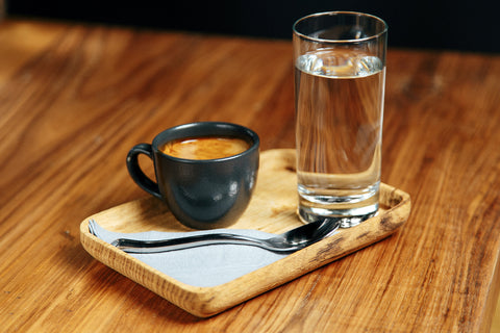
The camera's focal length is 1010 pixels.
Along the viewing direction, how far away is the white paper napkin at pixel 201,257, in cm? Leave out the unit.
54.9
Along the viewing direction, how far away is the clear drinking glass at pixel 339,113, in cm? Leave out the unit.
57.1
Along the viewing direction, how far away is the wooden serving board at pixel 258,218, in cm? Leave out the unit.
61.1
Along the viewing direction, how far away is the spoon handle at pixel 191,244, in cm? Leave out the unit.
55.9
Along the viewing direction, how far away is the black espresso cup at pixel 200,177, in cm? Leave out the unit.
57.2
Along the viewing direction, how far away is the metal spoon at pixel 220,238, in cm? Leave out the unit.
56.1
